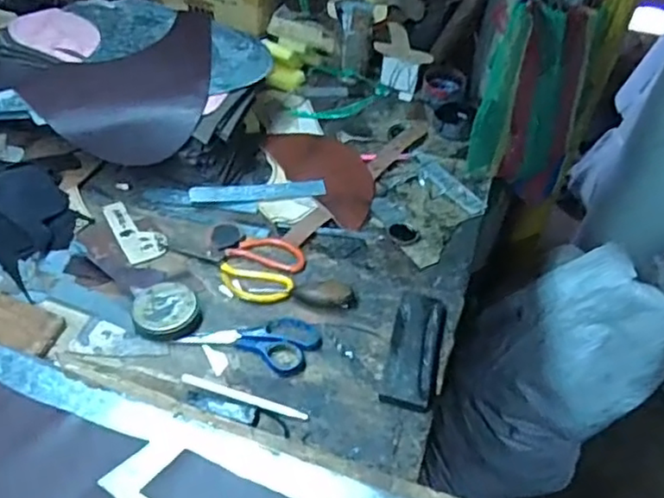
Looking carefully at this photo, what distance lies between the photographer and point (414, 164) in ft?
3.197

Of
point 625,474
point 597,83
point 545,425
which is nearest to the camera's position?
point 597,83

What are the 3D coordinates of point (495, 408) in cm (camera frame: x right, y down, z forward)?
(32.8, 32.2, 129.5)

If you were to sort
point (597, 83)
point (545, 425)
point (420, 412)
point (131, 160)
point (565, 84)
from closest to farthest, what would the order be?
point (420, 412), point (131, 160), point (565, 84), point (597, 83), point (545, 425)

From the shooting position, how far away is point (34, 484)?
1.910 feet

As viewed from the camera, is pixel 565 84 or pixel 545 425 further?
pixel 545 425

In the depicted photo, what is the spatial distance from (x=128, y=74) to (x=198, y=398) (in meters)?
0.499

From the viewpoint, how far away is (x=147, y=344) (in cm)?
72.0

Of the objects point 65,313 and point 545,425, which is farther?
point 545,425

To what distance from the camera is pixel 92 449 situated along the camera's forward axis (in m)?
0.605

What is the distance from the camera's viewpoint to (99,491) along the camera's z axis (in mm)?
579

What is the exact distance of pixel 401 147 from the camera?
39.01 inches

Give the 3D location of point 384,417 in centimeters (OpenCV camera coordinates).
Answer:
(5.4, 17.5, 66.5)

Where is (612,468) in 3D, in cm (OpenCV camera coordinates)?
(65.8, 51.5, 152.3)

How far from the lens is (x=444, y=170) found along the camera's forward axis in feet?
3.208

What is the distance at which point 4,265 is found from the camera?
0.784 m

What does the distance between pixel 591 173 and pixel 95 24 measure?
5.284ft

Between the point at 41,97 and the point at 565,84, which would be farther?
the point at 565,84

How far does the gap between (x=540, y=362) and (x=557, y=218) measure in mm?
1092

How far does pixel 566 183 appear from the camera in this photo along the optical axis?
213.8cm

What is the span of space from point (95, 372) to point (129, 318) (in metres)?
0.082

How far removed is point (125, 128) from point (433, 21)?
73.1 cm

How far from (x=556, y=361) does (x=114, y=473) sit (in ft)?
2.821
